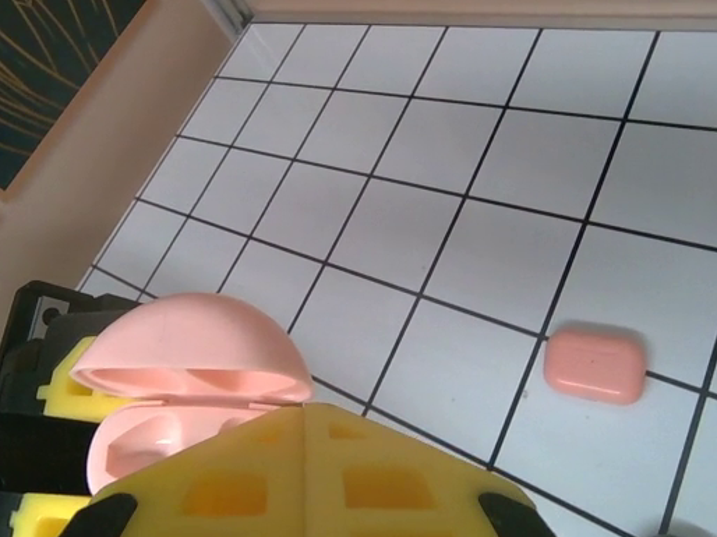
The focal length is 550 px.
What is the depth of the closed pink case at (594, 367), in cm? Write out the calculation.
Real size ≈ 4.4 cm
Endpoints: (590, 398), (600, 332)
Apparent size = √((600 - 590)² + (398 - 332)²) = 67 px
Distance = focal length × real size / apparent size = 550 × 4.4 / 67 = 36.1 cm
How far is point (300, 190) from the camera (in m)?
0.582
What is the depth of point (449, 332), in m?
0.436
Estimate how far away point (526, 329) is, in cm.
41.0
